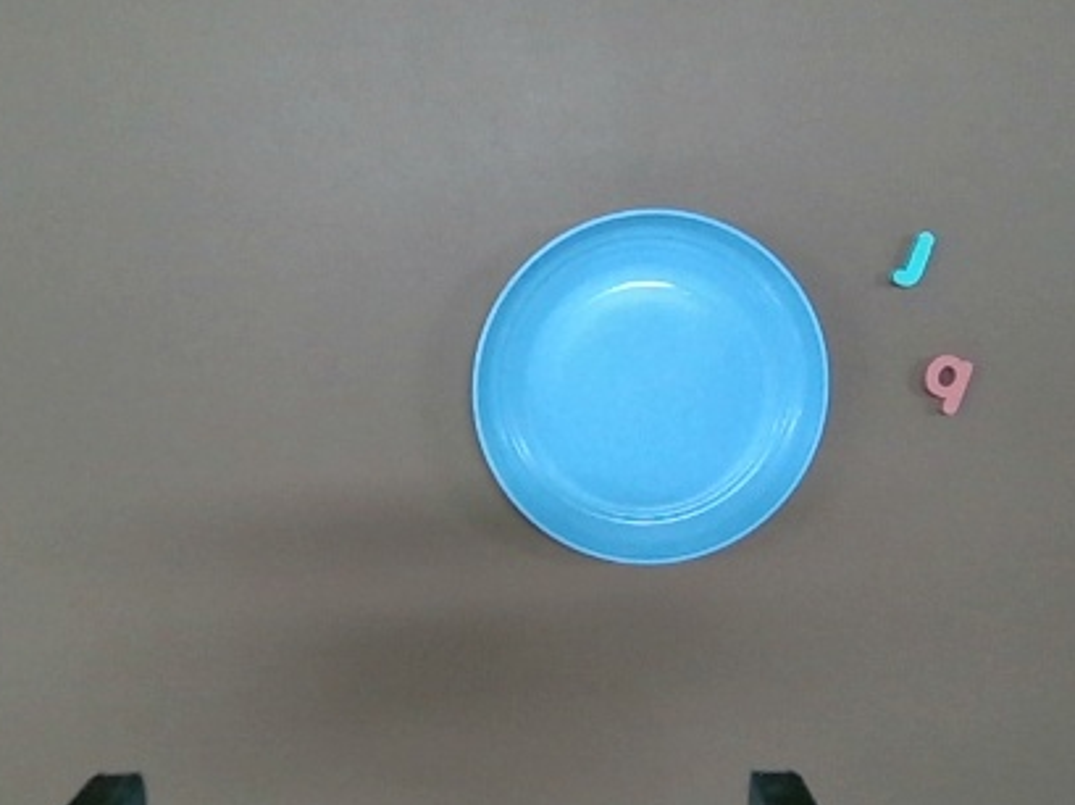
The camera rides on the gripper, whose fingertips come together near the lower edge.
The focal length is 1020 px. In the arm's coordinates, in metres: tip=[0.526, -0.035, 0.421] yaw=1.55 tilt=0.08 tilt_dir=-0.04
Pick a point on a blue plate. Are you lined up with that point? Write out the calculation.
Blue plate: pixel (650, 372)
Spot straight below the gripper: (498, 399)
Gap right in the image ≈ 0.087 m
Gap up in the image ≈ 0.012 m
Image right, in the arm's axes = (cos(yaw), sin(yaw)) = (cos(1.55), sin(1.55)) = (0.021, 1.000)
Image up, in the arm's axes = (-sin(yaw), cos(yaw)) = (-1.000, 0.021)
Move = gap right · image right + gap up · image up = 0.087 · (0.021, 1.000) + 0.012 · (-1.000, 0.021) = (-0.010, 0.087) m
New position = tip + move = (0.526, -0.035) + (-0.010, 0.087) = (0.516, 0.052) m
Distance to move = √((-0.010)² + 0.087²) = 0.088 m
Lined up (within 0.02 m)? 0.088 ≥ 0.02, so no
